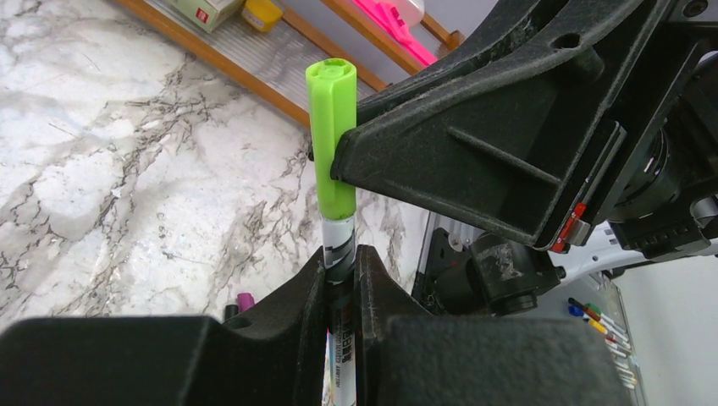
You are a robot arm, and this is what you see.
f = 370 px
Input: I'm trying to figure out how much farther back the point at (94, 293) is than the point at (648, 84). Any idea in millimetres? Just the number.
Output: 132
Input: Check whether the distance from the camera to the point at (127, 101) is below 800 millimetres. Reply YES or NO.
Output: YES.
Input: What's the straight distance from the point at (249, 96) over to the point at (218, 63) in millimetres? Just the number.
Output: 49
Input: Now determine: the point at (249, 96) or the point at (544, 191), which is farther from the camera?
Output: point at (249, 96)
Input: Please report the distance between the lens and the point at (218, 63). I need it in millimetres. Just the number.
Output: 398
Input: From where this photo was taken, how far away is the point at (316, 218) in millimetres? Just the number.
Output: 410
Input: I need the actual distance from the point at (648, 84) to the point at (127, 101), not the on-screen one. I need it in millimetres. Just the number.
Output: 384
